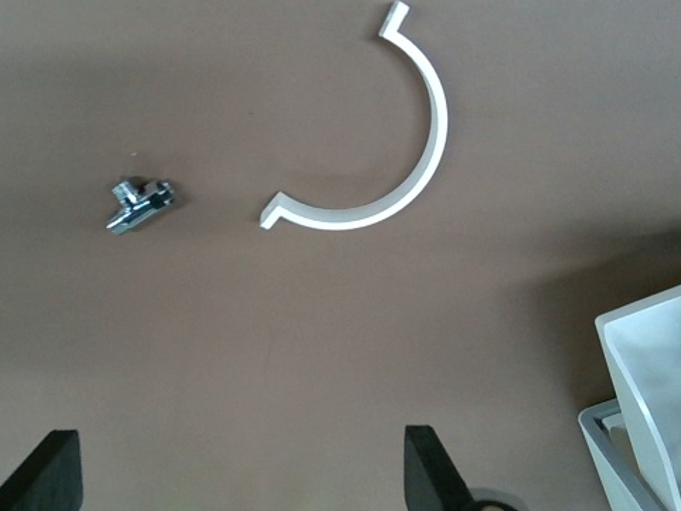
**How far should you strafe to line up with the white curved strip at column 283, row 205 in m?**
Should be 0.012 metres right.

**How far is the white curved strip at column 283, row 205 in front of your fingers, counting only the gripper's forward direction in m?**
That'd be 0.286 metres.

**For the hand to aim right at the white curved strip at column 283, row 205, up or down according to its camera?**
Needs to go up.

